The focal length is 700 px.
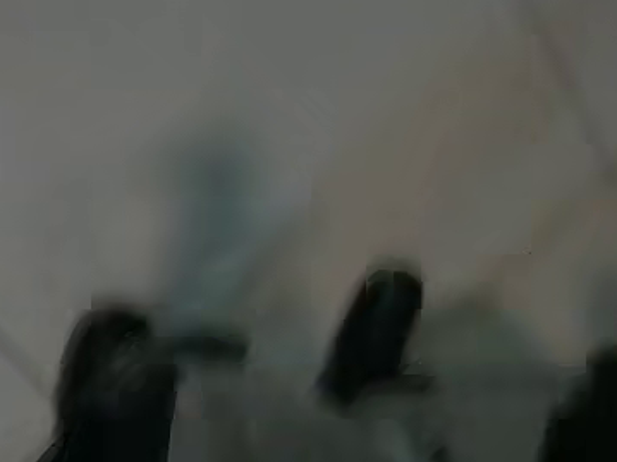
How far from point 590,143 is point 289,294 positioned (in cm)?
39.9

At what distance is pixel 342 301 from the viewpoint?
63.5 centimetres

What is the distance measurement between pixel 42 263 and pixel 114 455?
19.71 inches

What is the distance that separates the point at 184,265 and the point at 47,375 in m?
0.141

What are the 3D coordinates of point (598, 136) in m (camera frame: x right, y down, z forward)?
(0.330, -0.107, 0.801)

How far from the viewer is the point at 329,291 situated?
635 mm

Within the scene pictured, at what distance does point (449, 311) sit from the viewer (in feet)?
2.238

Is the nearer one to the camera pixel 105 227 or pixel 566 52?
pixel 105 227

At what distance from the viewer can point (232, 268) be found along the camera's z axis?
0.605 metres

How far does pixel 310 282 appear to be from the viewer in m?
0.626

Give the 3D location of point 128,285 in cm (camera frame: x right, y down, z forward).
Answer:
(-14.7, 4.5, 57.4)

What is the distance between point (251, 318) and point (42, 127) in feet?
0.751

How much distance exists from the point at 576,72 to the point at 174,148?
45.6 cm

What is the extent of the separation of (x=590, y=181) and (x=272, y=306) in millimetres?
406

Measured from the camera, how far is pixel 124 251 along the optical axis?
570mm

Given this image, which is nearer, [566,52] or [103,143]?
[103,143]

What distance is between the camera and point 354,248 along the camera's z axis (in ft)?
2.099

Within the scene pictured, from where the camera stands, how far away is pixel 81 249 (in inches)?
21.98

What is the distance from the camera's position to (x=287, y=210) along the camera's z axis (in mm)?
616

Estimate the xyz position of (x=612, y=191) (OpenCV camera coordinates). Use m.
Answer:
(0.355, -0.045, 0.817)
